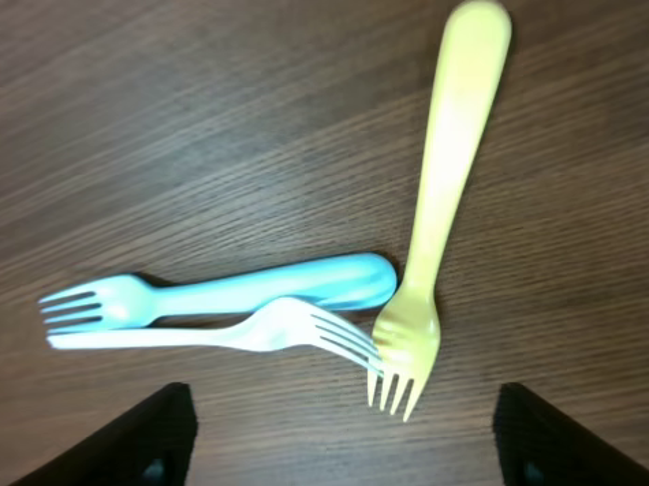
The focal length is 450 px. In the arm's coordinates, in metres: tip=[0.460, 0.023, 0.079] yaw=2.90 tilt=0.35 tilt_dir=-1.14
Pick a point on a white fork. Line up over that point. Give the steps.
White fork: at (288, 322)
Going straight down, the gripper lands at: (391, 297)
Error right in the image: about -0.040 m
Error up in the image: about -0.012 m
Image right, in the arm's axes = (cos(yaw), sin(yaw)) = (cos(2.90), sin(2.90)) = (-0.971, 0.239)
Image up, in the arm's axes = (-sin(yaw), cos(yaw)) = (-0.239, -0.971)
Move = error right * image right + error up * image up = -0.040 * (-0.971, 0.239) + (-0.012) * (-0.239, -0.971) = (0.042, 0.002) m
New position = tip + move = (0.460, 0.023) + (0.042, 0.002) = (0.502, 0.025) m
Length of the move = sqrt(0.042^2 + 0.002^2) = 0.042 m
Lined up before the move (within 0.02 m)? 0.042 >= 0.02, so no
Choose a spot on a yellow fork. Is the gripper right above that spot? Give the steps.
Yellow fork: at (477, 33)
Going straight down, the gripper lands at: (391, 297)
Error right in the image: about 0.026 m
Error up in the image: about 0.095 m
Image right, in the arm's axes = (cos(yaw), sin(yaw)) = (cos(2.90), sin(2.90)) = (-0.971, 0.239)
Image up, in the arm's axes = (-sin(yaw), cos(yaw)) = (-0.239, -0.971)
Move = error right * image right + error up * image up = 0.026 * (-0.971, 0.239) + 0.095 * (-0.239, -0.971) = (-0.048, -0.086) m
New position = tip + move = (0.460, 0.023) + (-0.048, -0.086) = (0.412, -0.063) m
Length of the move = sqrt((-0.048)^2 + (-0.086)^2) = 0.098 m
Lined up (within 0.02 m)? 0.098 >= 0.02, so no
